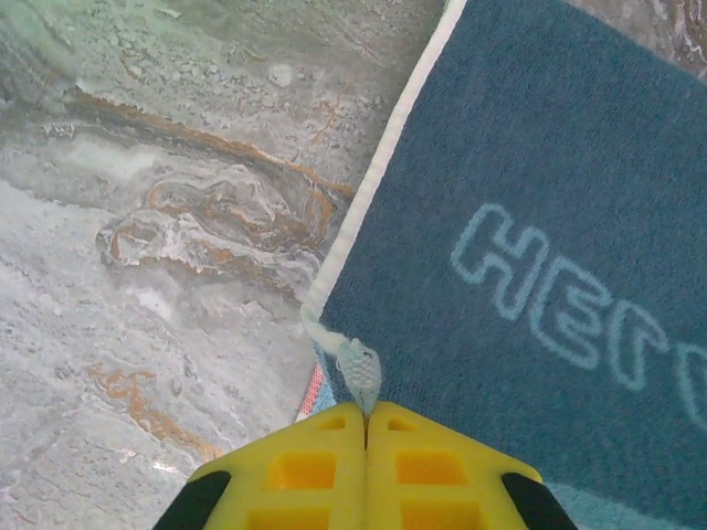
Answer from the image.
[request] Can you tell how far point 402,168 is from the camera?
[reply] It's roughly 0.186 meters from the lens.
[request] Guess how far point 30,373 is from the lens.
[reply] 0.183 meters.
[request] Let me know the depth of point 190,457.
[reply] Around 0.193 meters.
[request] What depth would a depth sensor at the camera report for point 154,18?
[reply] 0.185 meters.
